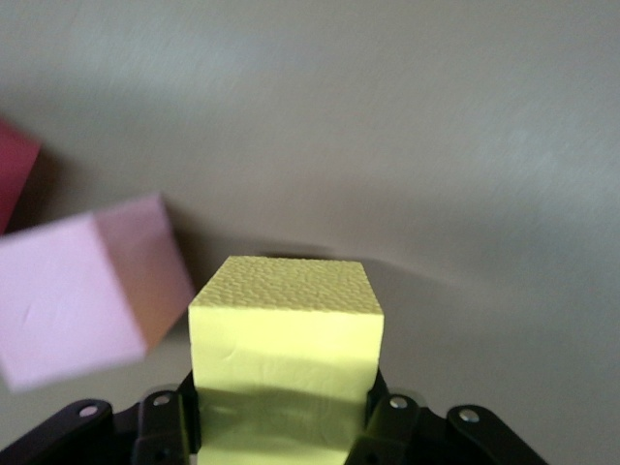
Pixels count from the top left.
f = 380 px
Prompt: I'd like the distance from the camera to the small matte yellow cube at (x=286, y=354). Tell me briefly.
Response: The camera sees the small matte yellow cube at (x=286, y=354) at a depth of 113 millimetres.

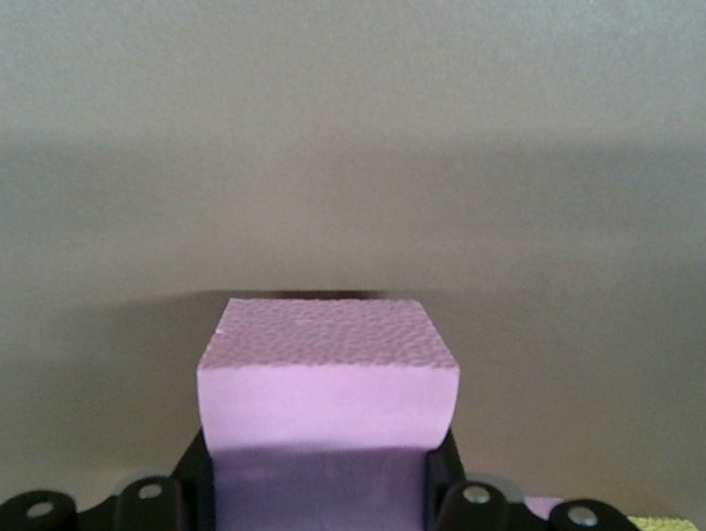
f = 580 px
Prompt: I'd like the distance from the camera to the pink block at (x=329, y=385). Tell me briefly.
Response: The camera sees the pink block at (x=329, y=385) at a depth of 129 millimetres.

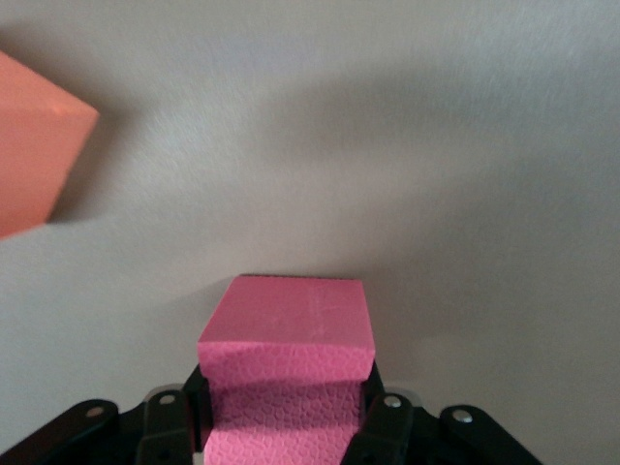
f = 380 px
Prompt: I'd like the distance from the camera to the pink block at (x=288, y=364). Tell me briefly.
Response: The camera sees the pink block at (x=288, y=364) at a depth of 130 millimetres.

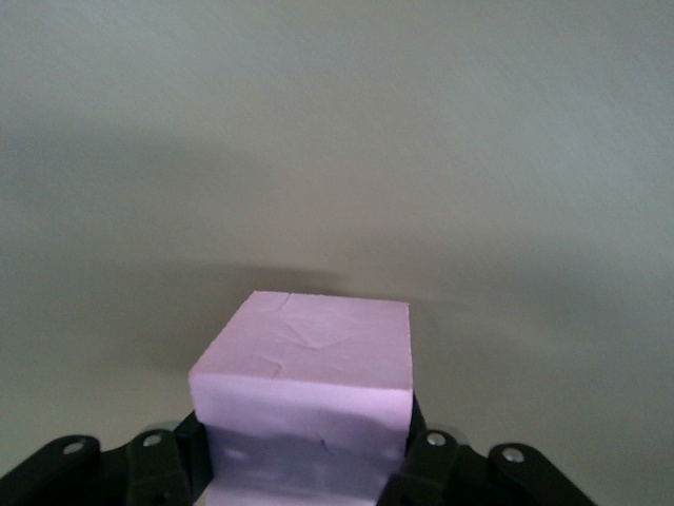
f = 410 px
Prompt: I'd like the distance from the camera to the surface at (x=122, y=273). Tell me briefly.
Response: The camera sees the surface at (x=122, y=273) at a depth of 220 millimetres.

